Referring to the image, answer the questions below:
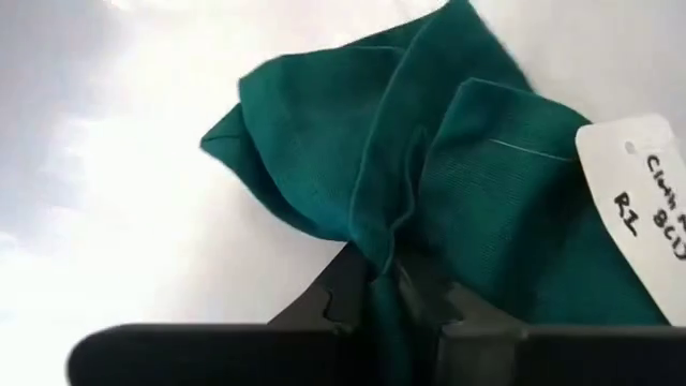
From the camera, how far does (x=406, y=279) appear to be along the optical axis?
7.7 cm

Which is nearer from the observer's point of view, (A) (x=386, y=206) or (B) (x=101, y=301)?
(A) (x=386, y=206)

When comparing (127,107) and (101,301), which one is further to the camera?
(127,107)

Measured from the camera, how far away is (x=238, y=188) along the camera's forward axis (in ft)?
0.488

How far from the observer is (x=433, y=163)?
11.3 cm

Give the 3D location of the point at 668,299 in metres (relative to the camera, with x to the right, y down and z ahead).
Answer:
(0.102, 0.033, 0.109)

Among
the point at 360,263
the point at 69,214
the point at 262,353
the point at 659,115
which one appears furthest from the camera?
the point at 69,214

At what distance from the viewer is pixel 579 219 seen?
11.8 centimetres

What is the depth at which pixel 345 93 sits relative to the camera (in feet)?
0.392

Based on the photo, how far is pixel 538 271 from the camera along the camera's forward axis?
11.2 cm

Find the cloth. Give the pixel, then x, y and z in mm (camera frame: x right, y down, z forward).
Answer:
[450, 182], at (34, -4, 112)

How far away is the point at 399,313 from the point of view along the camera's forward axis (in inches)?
3.26

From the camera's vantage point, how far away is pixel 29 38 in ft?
0.596

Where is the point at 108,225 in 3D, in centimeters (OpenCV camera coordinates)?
(-10.5, 1.3, 15.2)

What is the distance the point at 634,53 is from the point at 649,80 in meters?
0.014

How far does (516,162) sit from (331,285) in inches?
3.10

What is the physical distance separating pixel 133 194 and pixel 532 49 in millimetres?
186

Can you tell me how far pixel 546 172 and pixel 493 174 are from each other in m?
0.017
